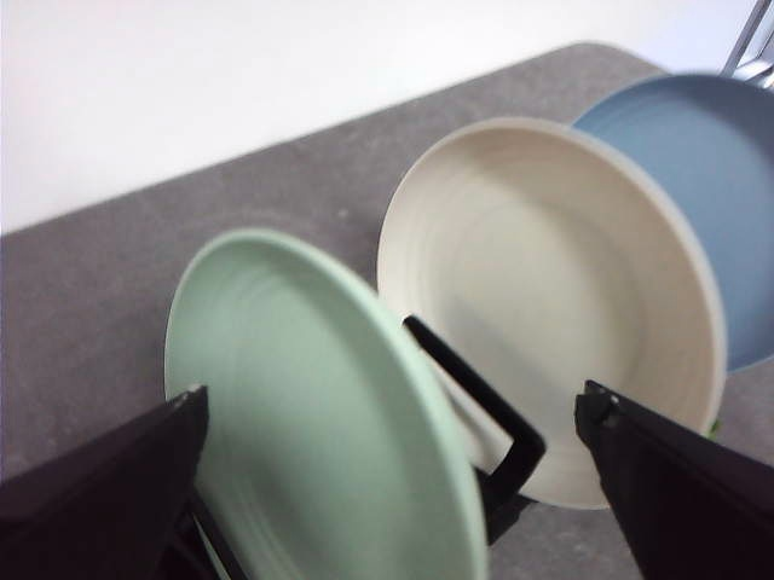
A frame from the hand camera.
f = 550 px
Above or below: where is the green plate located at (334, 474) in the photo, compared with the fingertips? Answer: below
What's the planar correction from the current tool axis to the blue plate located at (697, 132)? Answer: right 20.4 cm and up 4.2 cm
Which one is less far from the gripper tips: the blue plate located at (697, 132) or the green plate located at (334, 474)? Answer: the green plate
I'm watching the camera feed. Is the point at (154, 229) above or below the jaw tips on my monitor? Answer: above
